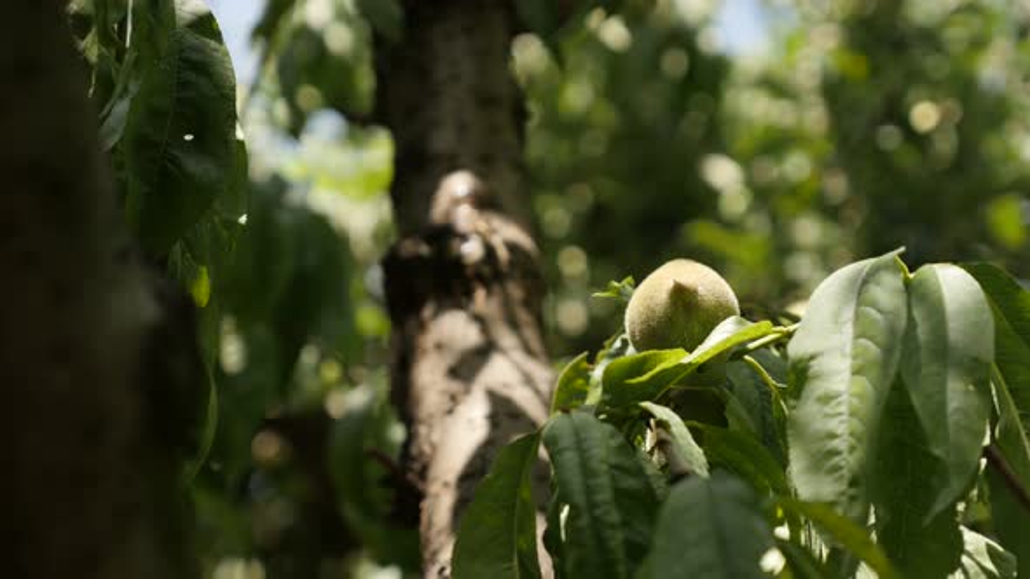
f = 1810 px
Q: How distant is the green unripe peach at 678,306 from the elongated serrated leaf at 844,379? In mm, please.
A: A straight line from the elongated serrated leaf at 844,379 to the green unripe peach at 678,306 would be 139 mm long.
Q: Please work out how wide the green unripe peach at 678,306 is. In mm, please.
A: Measured across, the green unripe peach at 678,306 comes to 44 mm.
Q: Before I pick it up, is the elongated serrated leaf at 844,379 wider than 14 mm? Write 1 for yes and 0 for no.
A: 1
Q: What's the depth of the elongated serrated leaf at 844,379 in this frame? In mm, please.
A: The elongated serrated leaf at 844,379 appears at a camera distance of 573 mm.
